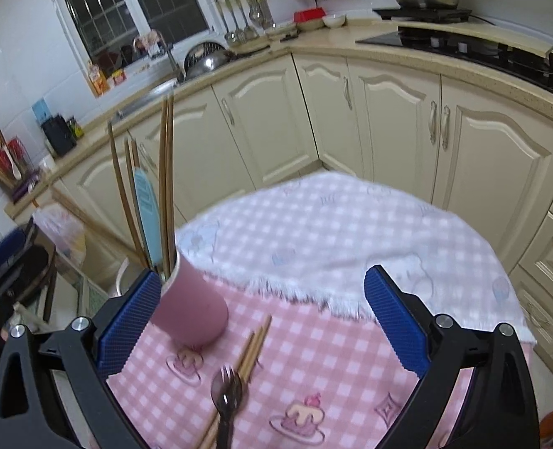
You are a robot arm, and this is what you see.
1. From the camera, how far is point x=195, y=106, in millimetres?
It's 1030 mm away.
2. Is the distance from the camera to point x=144, y=32 greater than the distance to point x=324, y=363? (Y/N)
Y.
3. How far back from the lens is point x=386, y=215, in millimetres?
322 mm from the camera.
4. Range to point x=199, y=144, in millimetres?
Around 1145 mm.
5. I'd like the distance from the camera to point x=437, y=310. Measure in millimetres.
218 mm, roughly.
